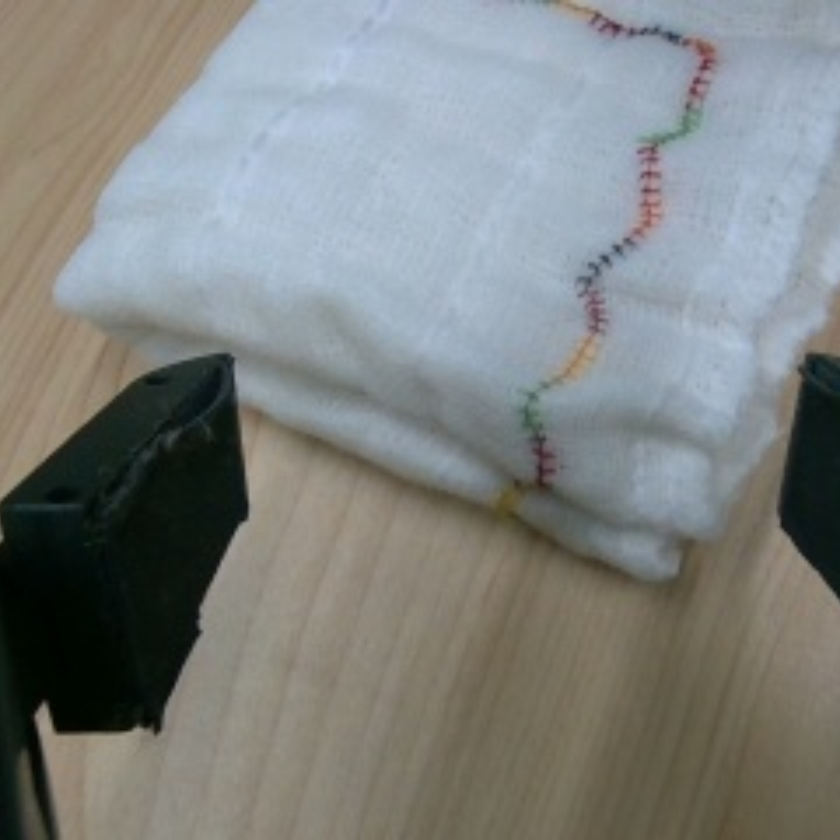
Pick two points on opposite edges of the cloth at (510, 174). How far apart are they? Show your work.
Physical span ≈ 13.7 cm
Edges: (230, 42), (822, 321)
Apparent span = √((822 - 230)² + (321 - 42)²) = 654 px
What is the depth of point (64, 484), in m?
0.070
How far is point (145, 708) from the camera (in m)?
0.075
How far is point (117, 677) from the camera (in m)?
0.072
